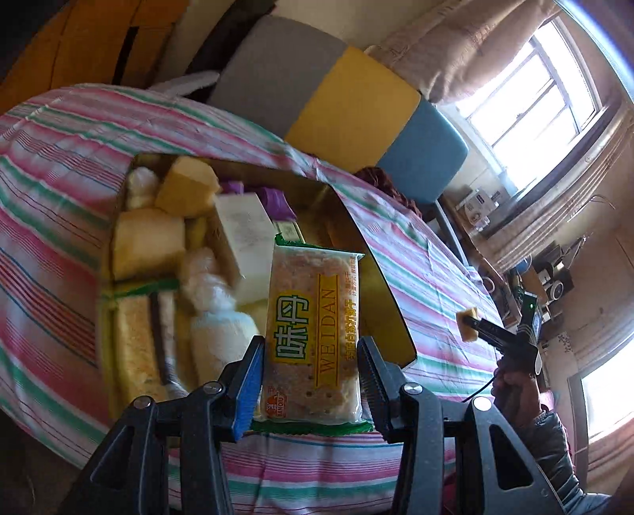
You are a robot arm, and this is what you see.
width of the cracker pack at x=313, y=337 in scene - 44 mm
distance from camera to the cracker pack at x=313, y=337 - 109 mm
